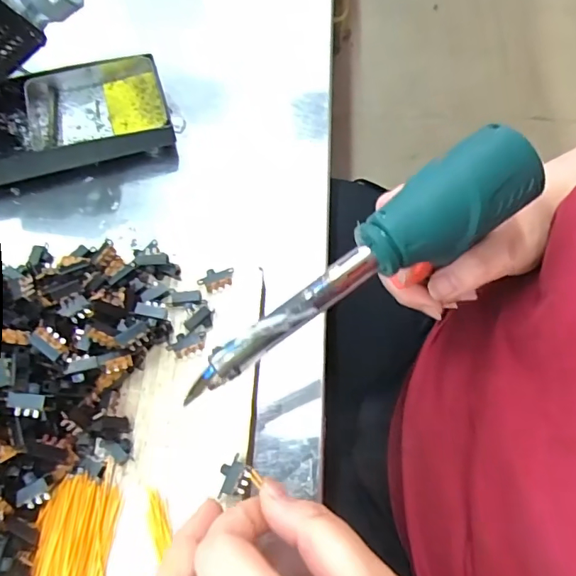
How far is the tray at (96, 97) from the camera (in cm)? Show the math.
Edges: (26, 116), (163, 90)
Physical size ≈ 10.0 cm
Size in pixels = √((163 − 26)² + (116 − 90)²) = 139 px
Focal length ≈ 480 px
Distance = focal length × physical size ÷ size in pixels = 480 × 10.0 ÷ 139 = 34.5 cm
